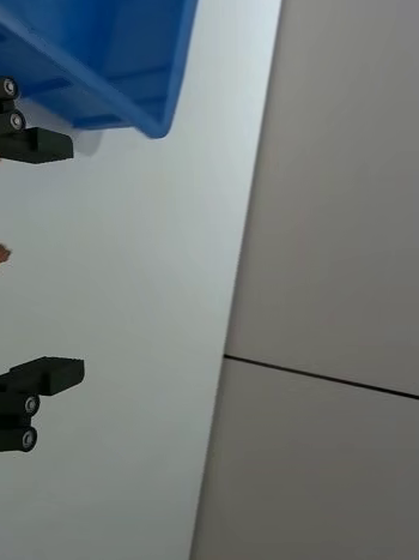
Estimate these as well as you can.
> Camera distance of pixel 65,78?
Approx. 25.7 cm
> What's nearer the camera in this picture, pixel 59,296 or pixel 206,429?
Pixel 59,296
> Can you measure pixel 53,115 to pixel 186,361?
Approx. 27.9 cm
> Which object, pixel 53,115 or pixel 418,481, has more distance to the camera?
Pixel 418,481
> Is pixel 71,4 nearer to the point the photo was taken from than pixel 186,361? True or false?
True
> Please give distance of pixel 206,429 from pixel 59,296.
Approx. 27.7 cm
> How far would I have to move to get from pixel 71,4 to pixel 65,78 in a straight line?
Approx. 9.6 cm
